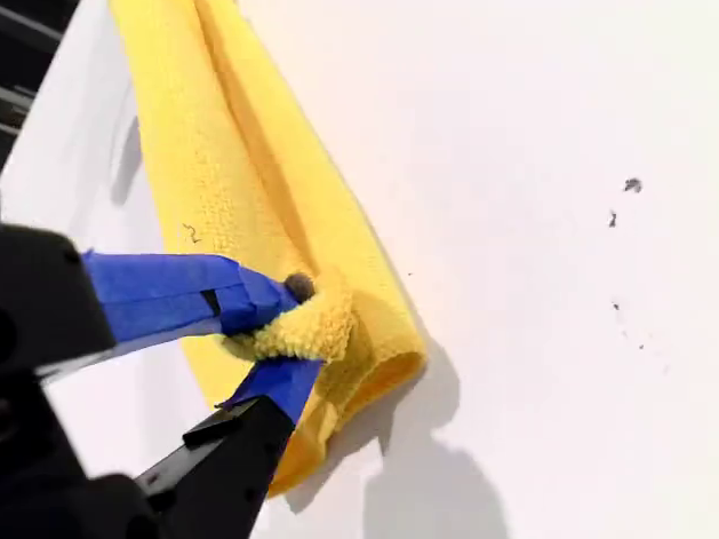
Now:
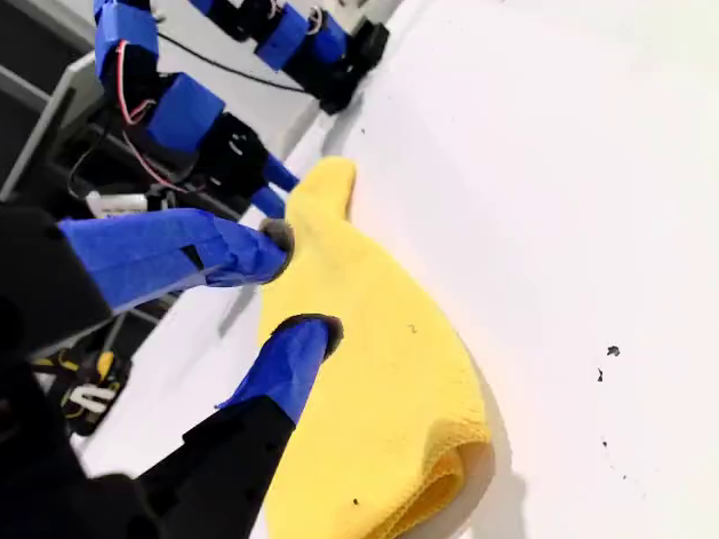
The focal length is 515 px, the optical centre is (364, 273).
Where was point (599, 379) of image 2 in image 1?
[611, 223]
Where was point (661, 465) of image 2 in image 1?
[690, 331]
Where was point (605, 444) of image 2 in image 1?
[616, 307]
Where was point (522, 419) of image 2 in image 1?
[509, 272]
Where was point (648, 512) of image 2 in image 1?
[672, 385]
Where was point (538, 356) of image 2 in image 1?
[528, 194]
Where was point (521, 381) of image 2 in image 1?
[506, 226]
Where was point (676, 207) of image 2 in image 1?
out of view
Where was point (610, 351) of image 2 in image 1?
[629, 186]
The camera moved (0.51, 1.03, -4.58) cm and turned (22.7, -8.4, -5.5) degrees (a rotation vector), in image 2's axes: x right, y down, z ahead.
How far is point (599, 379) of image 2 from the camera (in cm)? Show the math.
Match in image 1: (611, 223)
Lens distortion: small
Without the rotation = (611, 223) rotated by (-22.7, 8.4, 5.5) degrees = (723, 470)
Shift in x = 723 - 599 = 124 px
Pixels from centre = 723 - 364 = 359 px
Depth = (focal length * move right - pixels from centre * move ahead) / shift = (515 * 0.51 - 359 * (-4.58)) / 124 = (262.65 - (-1644.22)) / 124 = 1906.87 / 124 = 15.4 cm
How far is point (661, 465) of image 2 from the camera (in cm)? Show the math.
Match in image 1: (690, 331)
Lens distortion: small
Without the rotation = (690, 331) rotated by (-22.7, 8.4, 5.5) degrees = (856, 632)
Shift in x = 856 - 661 = 195 px
Pixels from centre = 856 - 364 = 492 px
Depth = (focal length * move right - pixels from centre * move ahead) / shift = (515 * 0.51 - 492 * (-4.58)) / 195 = (262.65 - (-2253.36)) / 195 = 2516.01 / 195 = 12.9 cm
